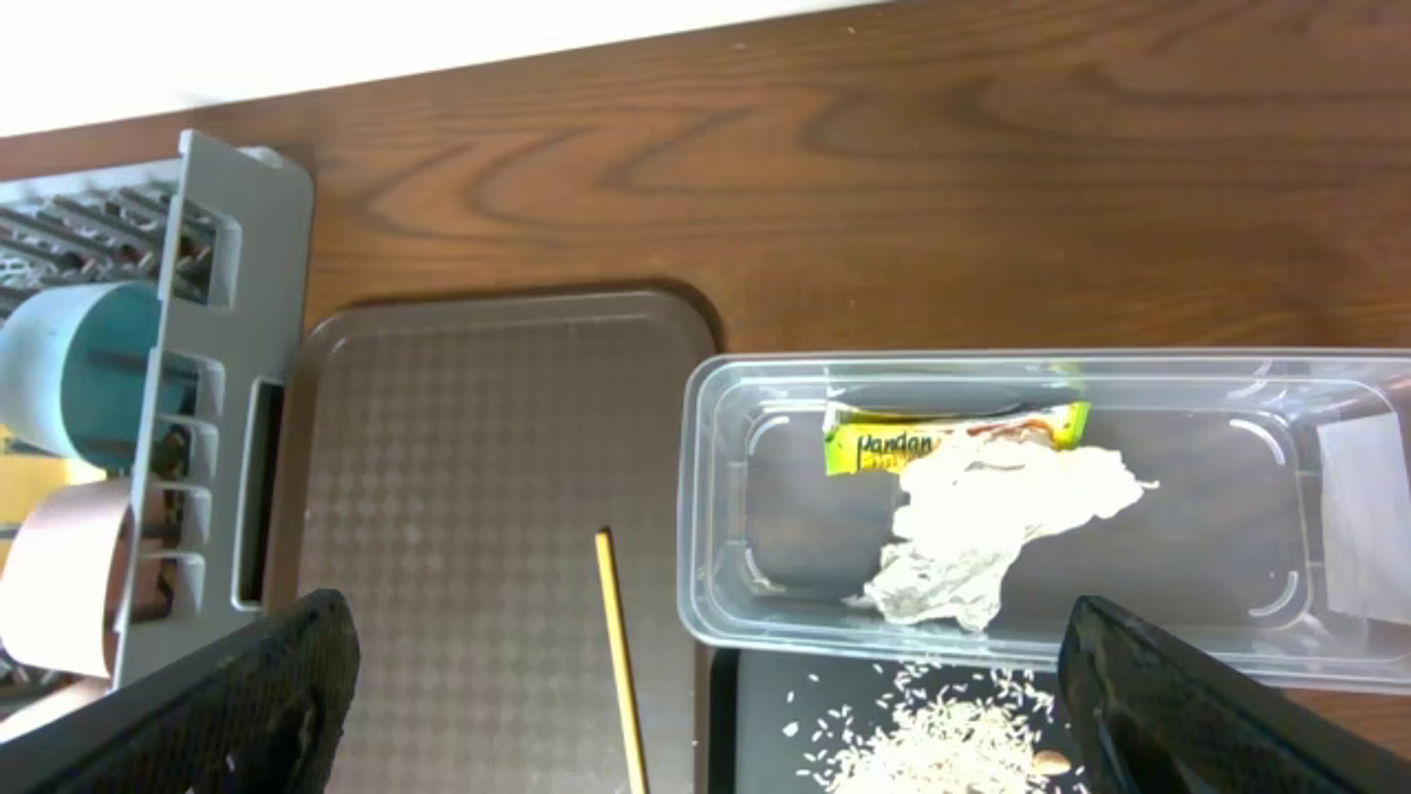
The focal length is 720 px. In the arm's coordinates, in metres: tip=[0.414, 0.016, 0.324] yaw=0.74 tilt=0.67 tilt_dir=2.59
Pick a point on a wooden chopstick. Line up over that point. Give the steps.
Wooden chopstick: at (605, 532)
Going straight down, the gripper lands at: (821, 576)
Error right in the picture ≈ -0.128 m
Error up in the picture ≈ 0.024 m
Picture right, in the arm's axes = (cos(yaw), sin(yaw)) = (cos(0.74), sin(0.74)) = (0.738, 0.674)
Picture up, in the arm's axes = (-sin(yaw), cos(yaw)) = (-0.674, 0.738)
Move = error right * picture right + error up * picture up = -0.128 * (0.738, 0.674) + 0.024 * (-0.674, 0.738) = (-0.111, -0.069) m
New position = tip + move = (0.414, 0.016) + (-0.111, -0.069) = (0.303, -0.053) m
Length of the move = sqrt((-0.111)^2 + (-0.069)^2) = 0.131 m
Lined up before moving (within 0.02 m)? 0.131 >= 0.02, so no
